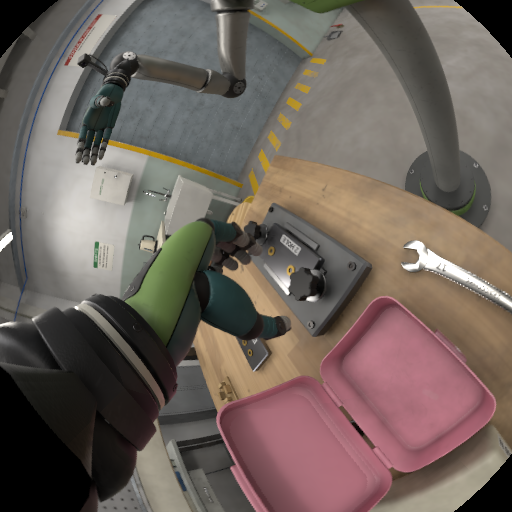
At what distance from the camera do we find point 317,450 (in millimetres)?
139

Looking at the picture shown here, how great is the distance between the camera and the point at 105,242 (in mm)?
2034

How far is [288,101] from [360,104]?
125.6 centimetres

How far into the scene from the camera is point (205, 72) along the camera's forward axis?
1.120ft

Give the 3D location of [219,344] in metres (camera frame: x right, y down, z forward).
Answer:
(-0.106, 0.257, 0.520)

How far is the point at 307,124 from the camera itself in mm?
1661

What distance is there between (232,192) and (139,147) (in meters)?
1.366

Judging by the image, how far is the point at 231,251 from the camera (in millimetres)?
210

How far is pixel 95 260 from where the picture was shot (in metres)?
2.056

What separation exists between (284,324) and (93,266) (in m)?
3.005

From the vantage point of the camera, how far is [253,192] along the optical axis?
2.261 metres

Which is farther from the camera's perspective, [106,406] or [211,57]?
[211,57]

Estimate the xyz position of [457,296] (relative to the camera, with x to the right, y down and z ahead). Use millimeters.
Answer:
(222, 45, 129)

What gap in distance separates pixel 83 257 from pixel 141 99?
2191 millimetres

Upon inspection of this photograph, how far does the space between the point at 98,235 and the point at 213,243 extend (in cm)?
272.6

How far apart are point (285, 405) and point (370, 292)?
0.185m

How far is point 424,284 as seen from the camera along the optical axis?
6.57 inches

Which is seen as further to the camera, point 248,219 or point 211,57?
point 211,57

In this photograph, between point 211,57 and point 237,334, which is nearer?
point 237,334

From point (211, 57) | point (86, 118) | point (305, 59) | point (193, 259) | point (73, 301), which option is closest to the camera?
point (193, 259)

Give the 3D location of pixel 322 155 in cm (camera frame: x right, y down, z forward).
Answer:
(57.1, -86.3, 145.6)

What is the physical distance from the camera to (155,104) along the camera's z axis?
1.635m

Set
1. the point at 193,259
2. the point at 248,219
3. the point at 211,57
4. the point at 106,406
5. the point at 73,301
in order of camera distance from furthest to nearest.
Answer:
the point at 73,301
the point at 211,57
the point at 248,219
the point at 193,259
the point at 106,406
